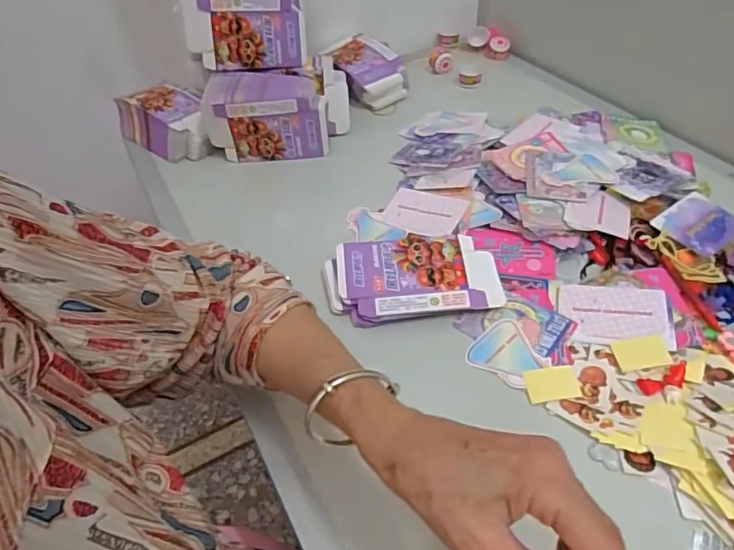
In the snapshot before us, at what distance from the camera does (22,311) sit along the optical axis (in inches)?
8.73

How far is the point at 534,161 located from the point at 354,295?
0.920 ft

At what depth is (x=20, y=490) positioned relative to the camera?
0.209m

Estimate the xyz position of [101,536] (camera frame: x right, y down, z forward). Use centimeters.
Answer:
(-11.7, 11.5, 23.5)

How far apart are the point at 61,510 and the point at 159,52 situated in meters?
0.861

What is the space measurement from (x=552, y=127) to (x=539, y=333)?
1.042 feet

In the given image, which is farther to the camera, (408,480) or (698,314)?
(698,314)

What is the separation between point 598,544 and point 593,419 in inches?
7.67

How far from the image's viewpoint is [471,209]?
571 mm

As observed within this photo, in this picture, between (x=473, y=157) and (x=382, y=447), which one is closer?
(x=382, y=447)

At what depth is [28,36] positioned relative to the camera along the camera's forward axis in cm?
88.3

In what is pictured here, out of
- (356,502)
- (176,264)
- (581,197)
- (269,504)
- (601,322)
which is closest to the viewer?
(176,264)

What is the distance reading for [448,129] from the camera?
720mm

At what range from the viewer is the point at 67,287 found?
0.813 feet

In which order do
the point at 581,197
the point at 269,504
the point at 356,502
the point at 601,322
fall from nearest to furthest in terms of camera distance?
the point at 356,502, the point at 601,322, the point at 581,197, the point at 269,504

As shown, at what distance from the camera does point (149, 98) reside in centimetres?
70.3

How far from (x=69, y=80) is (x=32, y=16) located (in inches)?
4.11

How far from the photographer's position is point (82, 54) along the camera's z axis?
906 mm

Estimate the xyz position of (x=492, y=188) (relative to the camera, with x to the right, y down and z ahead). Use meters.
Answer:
(0.139, -0.095, 0.589)

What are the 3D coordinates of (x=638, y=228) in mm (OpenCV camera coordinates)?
(281, -48, 550)

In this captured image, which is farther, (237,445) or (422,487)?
(237,445)

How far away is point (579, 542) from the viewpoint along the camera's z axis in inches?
8.96

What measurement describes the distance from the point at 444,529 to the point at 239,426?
3.162 feet
